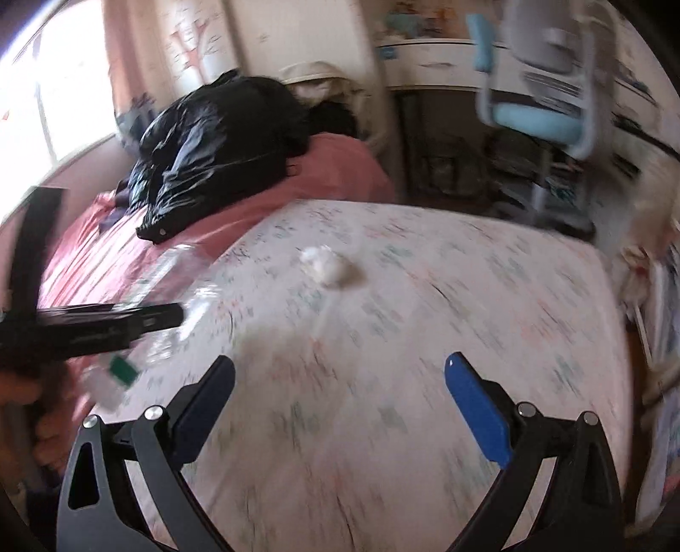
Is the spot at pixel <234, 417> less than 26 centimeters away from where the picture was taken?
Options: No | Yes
Yes
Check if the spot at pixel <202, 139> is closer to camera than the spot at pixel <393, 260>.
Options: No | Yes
No
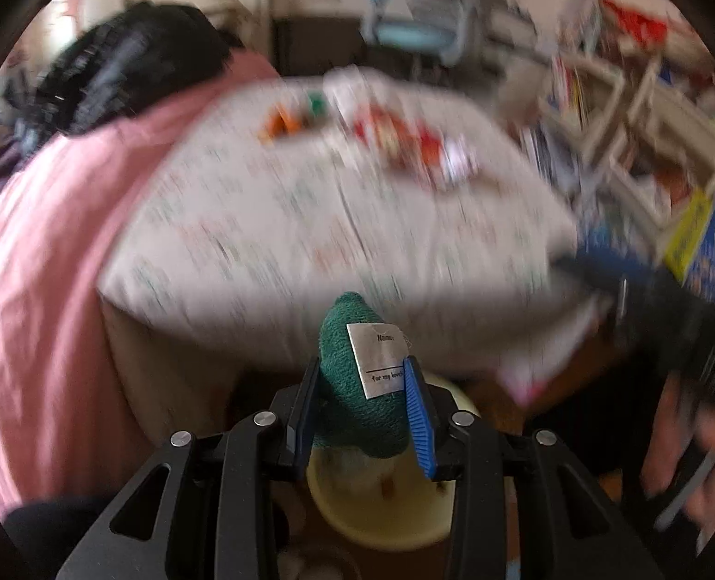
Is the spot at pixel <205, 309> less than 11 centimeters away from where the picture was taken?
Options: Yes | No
No
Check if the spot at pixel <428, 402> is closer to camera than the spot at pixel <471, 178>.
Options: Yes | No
Yes
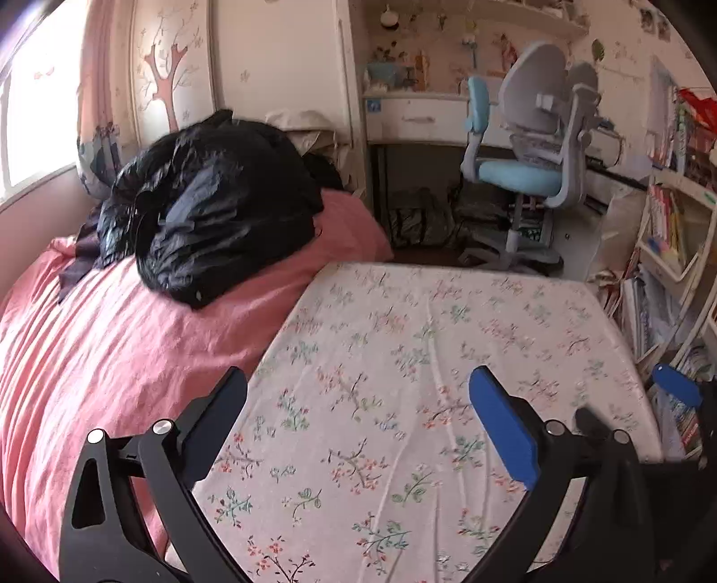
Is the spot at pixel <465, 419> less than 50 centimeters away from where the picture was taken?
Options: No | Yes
Yes
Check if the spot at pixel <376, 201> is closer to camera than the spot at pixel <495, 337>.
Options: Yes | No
No
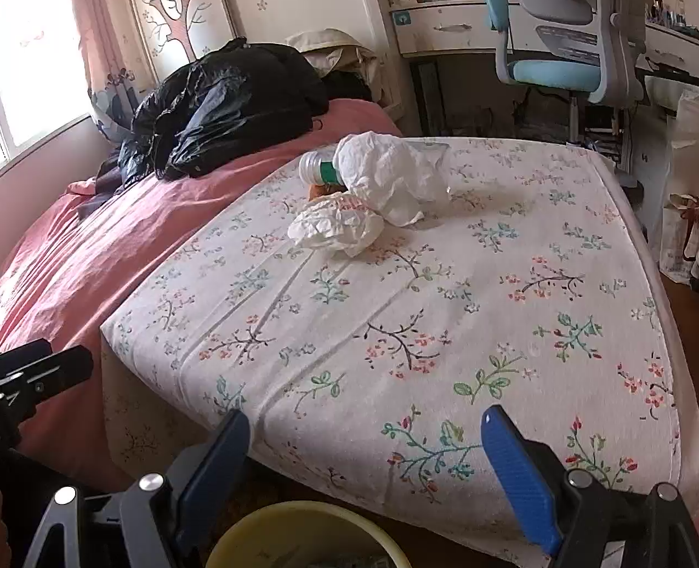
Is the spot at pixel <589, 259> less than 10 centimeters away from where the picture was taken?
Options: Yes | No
No
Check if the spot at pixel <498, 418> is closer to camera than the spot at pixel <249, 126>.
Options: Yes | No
Yes
